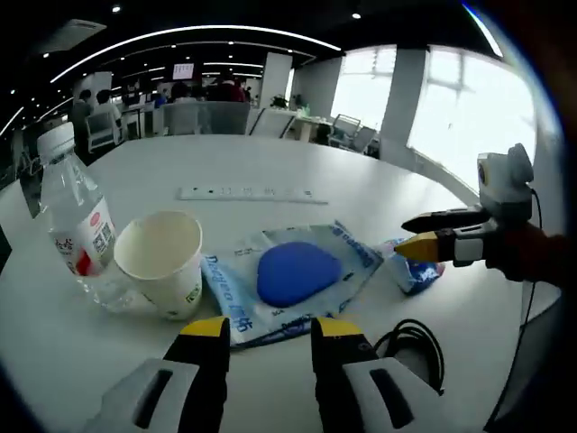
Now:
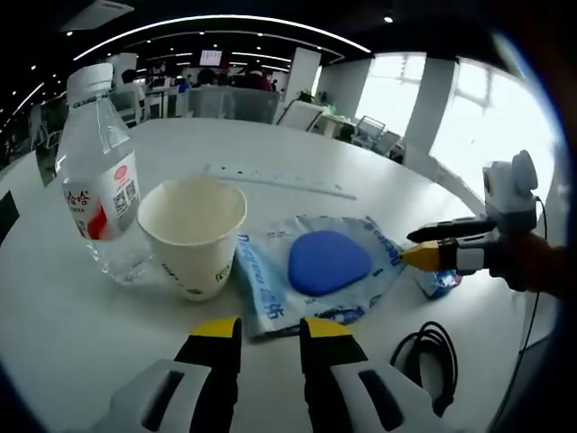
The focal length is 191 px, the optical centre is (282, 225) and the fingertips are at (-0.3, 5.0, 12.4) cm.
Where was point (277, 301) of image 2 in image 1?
[246, 315]
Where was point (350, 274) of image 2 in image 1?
[318, 282]
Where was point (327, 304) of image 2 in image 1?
[295, 313]
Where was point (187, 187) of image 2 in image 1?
[154, 222]
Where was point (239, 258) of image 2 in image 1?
[207, 279]
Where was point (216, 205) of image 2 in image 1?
[183, 234]
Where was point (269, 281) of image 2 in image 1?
[237, 298]
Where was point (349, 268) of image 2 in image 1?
[317, 276]
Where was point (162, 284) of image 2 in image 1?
[145, 308]
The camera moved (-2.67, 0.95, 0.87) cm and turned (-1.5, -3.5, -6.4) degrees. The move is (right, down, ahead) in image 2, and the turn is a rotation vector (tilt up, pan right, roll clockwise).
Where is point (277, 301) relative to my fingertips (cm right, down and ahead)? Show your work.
In image 1: (246, 315)
Lens distortion: too large to triangulate
Estimated depth ≈ 15.1 cm
Right of the camera ≈ -0.4 cm
Down from the camera ≈ 6.3 cm
Offset = (right, down, depth) - fingertips = (-0.4, 6.3, 15.1) - (-0.3, 5.0, 12.4) = (-0.1, 1.3, 2.7) cm
Is that point where the fingertips would close? no
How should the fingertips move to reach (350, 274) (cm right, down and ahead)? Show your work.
In image 1: (318, 282)
Lens distortion: too large to triangulate
Estimated depth ≈ 18.0 cm
Right of the camera ≈ 6.8 cm
Down from the camera ≈ 4.9 cm
Offset = (right, down, depth) - fingertips = (6.8, 4.9, 18.0) - (-0.3, 5.0, 12.4) = (7.1, -0.1, 5.6) cm
Is that point where the fingertips would close? no
